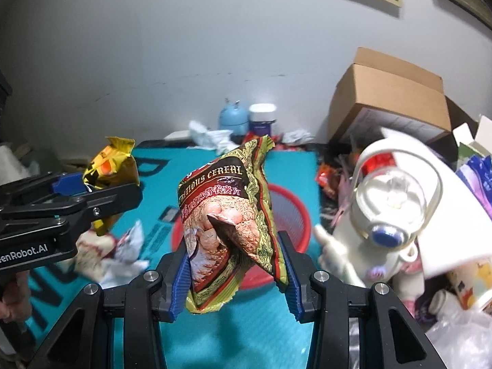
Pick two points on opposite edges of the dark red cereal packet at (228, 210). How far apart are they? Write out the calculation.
True span ≈ 7.1 cm
Edges: (222, 154), (237, 291)
Span in the image = √((237 − 222)² + (291 − 154)²) = 138 px
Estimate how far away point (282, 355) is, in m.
0.166
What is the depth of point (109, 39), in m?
0.503
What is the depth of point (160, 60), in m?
0.529
